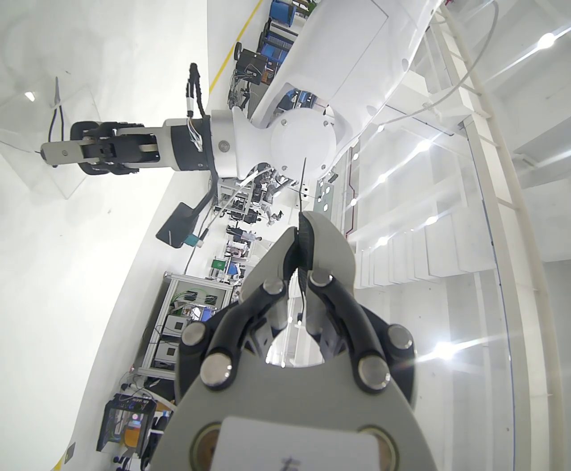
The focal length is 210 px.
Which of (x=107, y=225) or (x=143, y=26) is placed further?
(x=107, y=225)

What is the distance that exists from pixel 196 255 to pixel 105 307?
457.9cm

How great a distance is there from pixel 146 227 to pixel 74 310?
0.819ft

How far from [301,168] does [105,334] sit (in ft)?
7.96

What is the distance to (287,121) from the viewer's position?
0.696 ft

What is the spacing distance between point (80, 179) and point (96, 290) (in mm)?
235

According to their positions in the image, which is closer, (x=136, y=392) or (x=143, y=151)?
(x=143, y=151)

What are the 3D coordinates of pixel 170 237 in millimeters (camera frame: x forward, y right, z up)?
(251, -147, -13)

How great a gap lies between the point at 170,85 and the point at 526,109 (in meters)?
3.95

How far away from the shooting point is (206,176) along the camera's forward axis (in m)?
3.69

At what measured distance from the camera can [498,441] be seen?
5.216ft

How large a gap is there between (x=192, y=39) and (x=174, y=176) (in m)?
2.15

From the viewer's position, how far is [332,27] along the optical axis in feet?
0.57

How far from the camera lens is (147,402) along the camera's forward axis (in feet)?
7.46

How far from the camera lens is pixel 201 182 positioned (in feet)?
11.45

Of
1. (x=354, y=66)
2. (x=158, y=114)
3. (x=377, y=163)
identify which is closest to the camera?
(x=354, y=66)

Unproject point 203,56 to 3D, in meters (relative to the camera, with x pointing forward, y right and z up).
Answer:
(0.560, -0.249, 0.469)

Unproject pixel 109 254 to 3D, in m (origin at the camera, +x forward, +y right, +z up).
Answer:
(0.407, -0.373, -0.057)

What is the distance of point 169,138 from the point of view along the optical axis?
20.3cm

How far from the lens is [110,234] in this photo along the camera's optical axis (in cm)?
39.6

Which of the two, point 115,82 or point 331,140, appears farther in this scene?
point 115,82

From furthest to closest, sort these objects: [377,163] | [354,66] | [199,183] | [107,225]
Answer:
[377,163] → [199,183] → [107,225] → [354,66]

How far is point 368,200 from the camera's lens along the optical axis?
198.66 inches
